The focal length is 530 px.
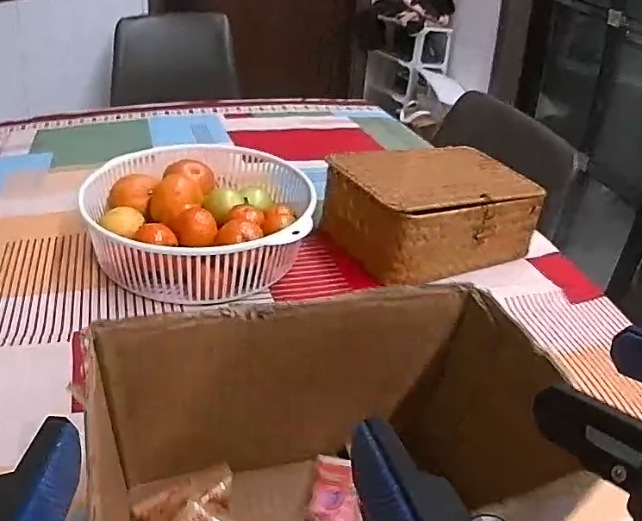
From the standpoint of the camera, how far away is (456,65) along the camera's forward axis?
2.11 meters

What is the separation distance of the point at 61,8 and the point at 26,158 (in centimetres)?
107.3

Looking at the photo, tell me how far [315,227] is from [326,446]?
0.35m

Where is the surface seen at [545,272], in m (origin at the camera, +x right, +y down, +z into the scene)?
(0.293, 0.012, 0.643)

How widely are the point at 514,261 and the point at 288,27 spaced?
2.00 m

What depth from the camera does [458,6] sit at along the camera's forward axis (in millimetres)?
2007

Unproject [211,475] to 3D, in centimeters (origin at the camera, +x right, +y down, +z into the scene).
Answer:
(-6.3, 13.1, 29.8)

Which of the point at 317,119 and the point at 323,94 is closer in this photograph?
the point at 317,119

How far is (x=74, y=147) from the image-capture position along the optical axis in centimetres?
82.6

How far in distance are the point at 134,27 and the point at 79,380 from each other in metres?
1.39

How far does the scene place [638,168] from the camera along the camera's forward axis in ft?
4.69

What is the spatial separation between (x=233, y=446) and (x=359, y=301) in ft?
0.42

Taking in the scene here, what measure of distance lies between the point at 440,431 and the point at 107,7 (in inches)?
69.34

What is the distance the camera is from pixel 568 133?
1.72 metres

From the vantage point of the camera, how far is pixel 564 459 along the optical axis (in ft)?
0.81

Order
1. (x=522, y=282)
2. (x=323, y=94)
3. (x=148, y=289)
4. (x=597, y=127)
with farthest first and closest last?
1. (x=323, y=94)
2. (x=597, y=127)
3. (x=522, y=282)
4. (x=148, y=289)

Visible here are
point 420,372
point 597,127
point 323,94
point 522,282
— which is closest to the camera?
point 420,372

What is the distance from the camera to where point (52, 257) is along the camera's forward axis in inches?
21.43

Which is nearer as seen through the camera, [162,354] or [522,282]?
[162,354]

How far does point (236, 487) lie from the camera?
330 millimetres

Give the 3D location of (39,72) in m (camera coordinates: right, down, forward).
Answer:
(-0.960, -0.686, 1.594)

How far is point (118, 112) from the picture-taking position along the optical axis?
1006 mm

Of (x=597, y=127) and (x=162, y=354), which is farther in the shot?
(x=597, y=127)
